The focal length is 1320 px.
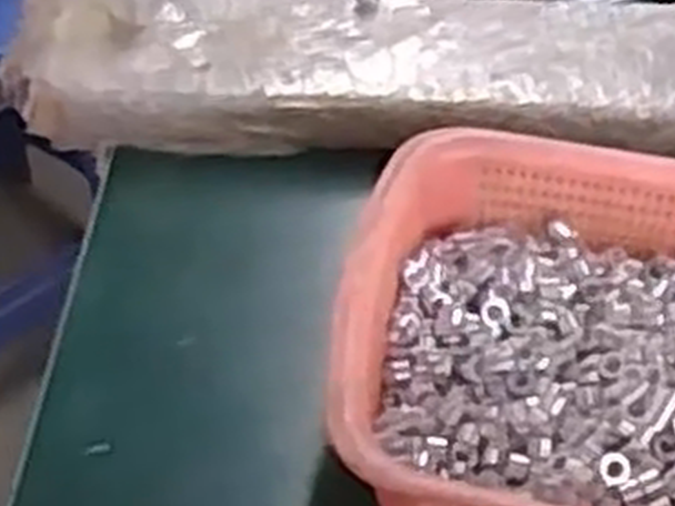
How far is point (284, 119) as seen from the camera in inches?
27.75

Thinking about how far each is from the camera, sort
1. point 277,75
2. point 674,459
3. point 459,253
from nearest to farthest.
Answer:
point 674,459 < point 459,253 < point 277,75

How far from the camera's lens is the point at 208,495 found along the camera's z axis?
0.562 metres

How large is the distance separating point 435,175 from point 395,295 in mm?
64

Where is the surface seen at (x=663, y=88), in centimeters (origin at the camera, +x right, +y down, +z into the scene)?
(17.6, -8.9, 71.0)

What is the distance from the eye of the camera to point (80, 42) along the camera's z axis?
0.704 m

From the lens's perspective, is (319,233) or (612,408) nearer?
(612,408)

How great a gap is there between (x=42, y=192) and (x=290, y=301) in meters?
1.054

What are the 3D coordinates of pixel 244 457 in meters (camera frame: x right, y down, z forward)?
(-0.040, 0.089, 0.574)

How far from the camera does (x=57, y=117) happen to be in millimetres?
701

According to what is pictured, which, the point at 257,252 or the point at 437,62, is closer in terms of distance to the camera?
the point at 257,252

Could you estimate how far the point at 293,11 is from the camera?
74.8 centimetres

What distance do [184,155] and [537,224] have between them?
199 mm

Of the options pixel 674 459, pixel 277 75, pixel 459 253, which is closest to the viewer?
pixel 674 459

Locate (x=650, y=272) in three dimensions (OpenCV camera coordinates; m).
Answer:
(0.147, 0.009, 0.612)

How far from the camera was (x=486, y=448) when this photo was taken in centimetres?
55.3

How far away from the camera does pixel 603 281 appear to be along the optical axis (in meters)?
0.611

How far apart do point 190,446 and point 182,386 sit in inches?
1.45

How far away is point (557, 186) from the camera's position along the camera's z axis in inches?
24.71

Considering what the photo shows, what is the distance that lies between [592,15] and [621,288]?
225 millimetres

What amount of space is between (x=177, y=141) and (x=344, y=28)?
11.5 centimetres

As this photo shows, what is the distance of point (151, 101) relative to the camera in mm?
693

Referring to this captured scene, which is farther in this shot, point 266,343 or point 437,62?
point 437,62
